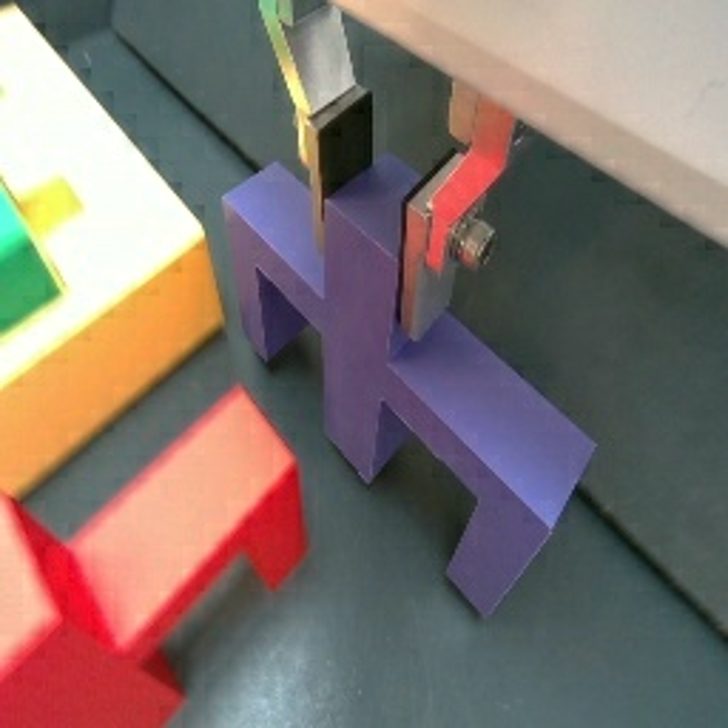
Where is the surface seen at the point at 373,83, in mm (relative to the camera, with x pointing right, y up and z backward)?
(11, 123, -258)

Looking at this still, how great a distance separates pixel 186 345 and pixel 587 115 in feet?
0.70

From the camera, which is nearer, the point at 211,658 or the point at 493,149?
the point at 493,149

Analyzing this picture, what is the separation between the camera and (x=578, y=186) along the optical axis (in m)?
0.21

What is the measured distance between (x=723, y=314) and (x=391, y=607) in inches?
6.53

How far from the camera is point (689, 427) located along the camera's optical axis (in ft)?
0.61

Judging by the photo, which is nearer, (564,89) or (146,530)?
(564,89)

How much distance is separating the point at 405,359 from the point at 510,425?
3.8 cm

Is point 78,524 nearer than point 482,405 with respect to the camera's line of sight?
No

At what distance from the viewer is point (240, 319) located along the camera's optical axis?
25.7cm

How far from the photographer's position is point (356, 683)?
0.18 m

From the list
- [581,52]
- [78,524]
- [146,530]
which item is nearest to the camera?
[581,52]

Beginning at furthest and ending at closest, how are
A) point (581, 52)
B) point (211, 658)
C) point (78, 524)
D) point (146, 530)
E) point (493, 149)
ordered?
point (78, 524)
point (211, 658)
point (146, 530)
point (493, 149)
point (581, 52)

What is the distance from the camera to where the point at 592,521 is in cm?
21.1

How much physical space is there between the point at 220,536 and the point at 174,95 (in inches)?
12.66

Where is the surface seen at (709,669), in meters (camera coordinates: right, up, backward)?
(0.148, -0.096, -0.184)

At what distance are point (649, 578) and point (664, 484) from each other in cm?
3.4

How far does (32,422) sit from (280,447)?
122 mm

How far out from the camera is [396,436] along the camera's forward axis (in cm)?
20.4

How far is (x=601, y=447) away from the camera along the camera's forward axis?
20.4 centimetres

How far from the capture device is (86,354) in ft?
0.63

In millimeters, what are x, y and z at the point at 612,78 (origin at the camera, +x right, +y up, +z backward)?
(36, 30, -61)

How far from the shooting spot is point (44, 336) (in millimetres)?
179
